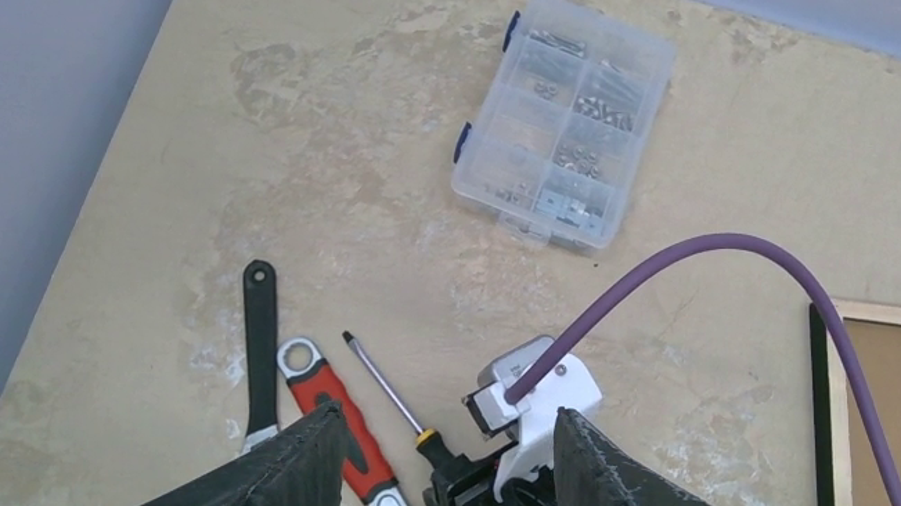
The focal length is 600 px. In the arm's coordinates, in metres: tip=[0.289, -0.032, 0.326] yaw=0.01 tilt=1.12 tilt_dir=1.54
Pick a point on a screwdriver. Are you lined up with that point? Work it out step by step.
Screwdriver: pixel (431, 443)
Going straight down, the gripper lands at: (431, 466)
Gap right in the picture ≈ -0.001 m
Gap up in the picture ≈ 0.016 m
Picture right, in the arm's axes = (cos(yaw), sin(yaw)) = (cos(0.01), sin(0.01)) = (1.000, 0.010)
Picture up, in the arm's axes = (-sin(yaw), cos(yaw)) = (-0.010, 1.000)
Move = gap right × picture right + gap up × picture up = -0.001 × (1.000, 0.010) + 0.016 × (-0.010, 1.000) = (-0.001, 0.016) m
New position = tip + move = (0.289, -0.032) + (-0.001, 0.016) = (0.288, -0.016) m
Length of the move = √((-0.001)² + 0.016²) = 0.016 m
Lined up (within 0.02 m)? 0.016 < 0.02, so yes
